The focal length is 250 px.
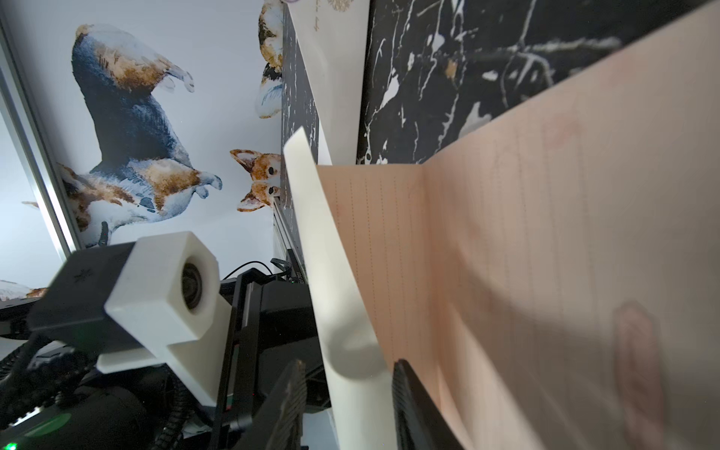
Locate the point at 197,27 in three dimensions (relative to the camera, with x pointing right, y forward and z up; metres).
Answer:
(-0.276, 0.458, 0.340)

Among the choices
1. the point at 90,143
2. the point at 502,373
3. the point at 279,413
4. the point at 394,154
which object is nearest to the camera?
the point at 279,413

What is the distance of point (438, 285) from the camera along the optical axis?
0.133 metres

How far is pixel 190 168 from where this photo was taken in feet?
1.823

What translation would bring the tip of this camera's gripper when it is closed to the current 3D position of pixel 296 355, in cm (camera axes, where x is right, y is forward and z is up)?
(-2.9, 3.7, -1.2)

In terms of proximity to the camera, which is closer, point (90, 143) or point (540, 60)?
point (540, 60)

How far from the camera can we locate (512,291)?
0.318 ft

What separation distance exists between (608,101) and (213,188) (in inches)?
25.75

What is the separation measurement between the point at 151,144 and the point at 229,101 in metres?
0.173

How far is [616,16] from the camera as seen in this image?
0.221 ft

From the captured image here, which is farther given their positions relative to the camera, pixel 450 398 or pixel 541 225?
pixel 450 398

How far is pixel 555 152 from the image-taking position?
0.082 m

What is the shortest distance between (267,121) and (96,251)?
0.546 metres

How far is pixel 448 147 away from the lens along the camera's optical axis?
0.398ft

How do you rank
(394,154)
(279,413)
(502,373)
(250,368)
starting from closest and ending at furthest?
1. (279,413)
2. (502,373)
3. (250,368)
4. (394,154)

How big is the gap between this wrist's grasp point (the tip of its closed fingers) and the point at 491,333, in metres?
0.061

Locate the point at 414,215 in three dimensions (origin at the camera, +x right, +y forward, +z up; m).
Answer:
(0.035, 0.134, 0.006)

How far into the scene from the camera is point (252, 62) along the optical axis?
1.683 ft

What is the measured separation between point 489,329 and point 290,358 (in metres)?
0.097

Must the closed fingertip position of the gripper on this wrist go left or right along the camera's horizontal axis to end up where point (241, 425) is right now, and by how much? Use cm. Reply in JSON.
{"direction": "left", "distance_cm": 5.0}

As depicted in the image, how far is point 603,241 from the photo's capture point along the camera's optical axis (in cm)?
7.2

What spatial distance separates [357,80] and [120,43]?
1.641 feet

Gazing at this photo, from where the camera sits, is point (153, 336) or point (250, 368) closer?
point (153, 336)

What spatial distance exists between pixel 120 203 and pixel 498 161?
2.278 ft

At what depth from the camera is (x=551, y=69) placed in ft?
0.267

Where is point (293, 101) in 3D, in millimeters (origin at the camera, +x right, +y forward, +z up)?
(-91, 408, 190)

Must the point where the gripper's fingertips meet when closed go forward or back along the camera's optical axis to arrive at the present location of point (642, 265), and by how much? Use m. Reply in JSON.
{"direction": "back", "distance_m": 0.030}
